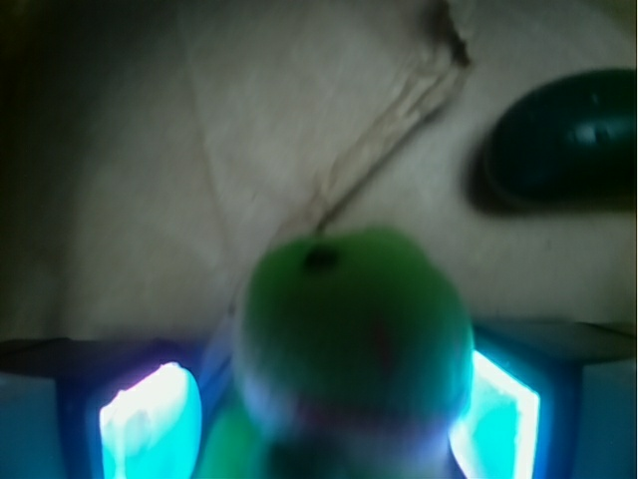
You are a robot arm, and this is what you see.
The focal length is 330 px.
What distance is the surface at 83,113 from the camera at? Around 0.075 metres.
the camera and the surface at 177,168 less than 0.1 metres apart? Yes.
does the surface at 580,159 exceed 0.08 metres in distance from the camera No.
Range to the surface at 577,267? Around 0.061 metres.
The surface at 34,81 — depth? Around 0.077 metres.
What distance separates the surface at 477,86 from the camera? Around 0.061 metres.
